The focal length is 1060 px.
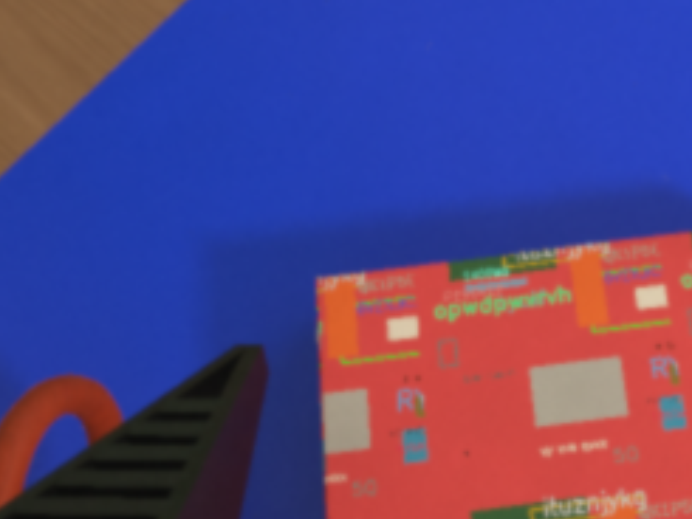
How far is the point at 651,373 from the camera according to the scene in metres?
0.291

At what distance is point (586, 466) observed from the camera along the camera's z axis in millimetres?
289

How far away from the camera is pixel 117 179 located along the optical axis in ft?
1.224

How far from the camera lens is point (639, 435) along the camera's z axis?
0.945 feet

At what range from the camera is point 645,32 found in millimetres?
347

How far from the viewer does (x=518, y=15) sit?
1.176ft

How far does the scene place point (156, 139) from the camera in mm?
374

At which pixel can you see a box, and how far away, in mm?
[580, 444], 291 mm
